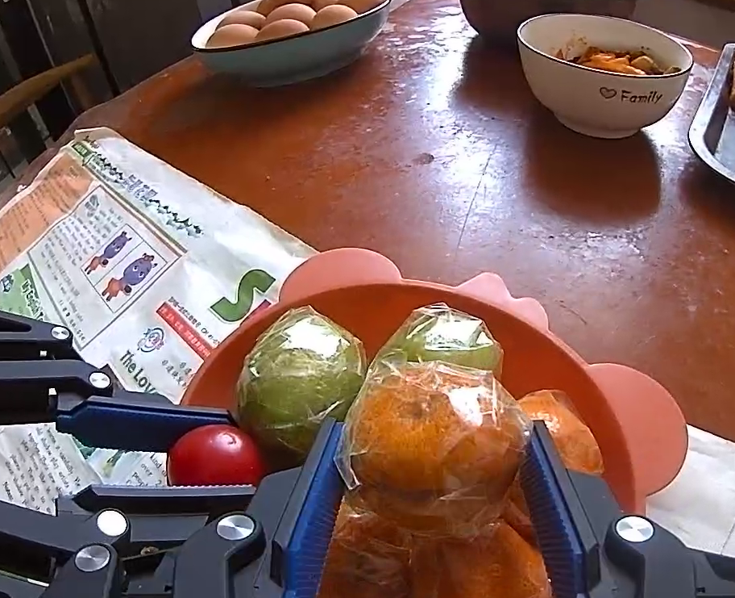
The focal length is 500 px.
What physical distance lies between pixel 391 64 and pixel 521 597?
0.39m

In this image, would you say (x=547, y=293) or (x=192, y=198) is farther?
(x=192, y=198)

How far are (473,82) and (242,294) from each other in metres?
0.24

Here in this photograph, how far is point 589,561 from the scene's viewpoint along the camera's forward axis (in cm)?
6.6

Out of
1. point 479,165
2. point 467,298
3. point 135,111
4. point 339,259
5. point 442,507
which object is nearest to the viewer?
point 442,507

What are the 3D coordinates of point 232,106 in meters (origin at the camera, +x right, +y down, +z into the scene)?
(-0.114, -0.157, 0.376)

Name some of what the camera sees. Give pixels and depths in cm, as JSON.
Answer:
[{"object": "wrapped orange", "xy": [434, 434], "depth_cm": 9.8}]

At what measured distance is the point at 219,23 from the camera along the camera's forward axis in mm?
401

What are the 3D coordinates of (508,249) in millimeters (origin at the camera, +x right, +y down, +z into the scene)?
(66, -23, 223)

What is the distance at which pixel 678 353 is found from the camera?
0.17 metres

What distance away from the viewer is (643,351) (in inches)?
6.92

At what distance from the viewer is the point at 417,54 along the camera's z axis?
1.287 feet

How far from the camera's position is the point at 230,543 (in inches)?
2.93

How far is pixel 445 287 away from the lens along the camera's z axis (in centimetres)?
17.8

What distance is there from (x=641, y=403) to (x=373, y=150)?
21.7cm

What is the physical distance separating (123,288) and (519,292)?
20.5 cm

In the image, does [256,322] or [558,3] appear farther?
[558,3]

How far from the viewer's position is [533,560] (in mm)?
103
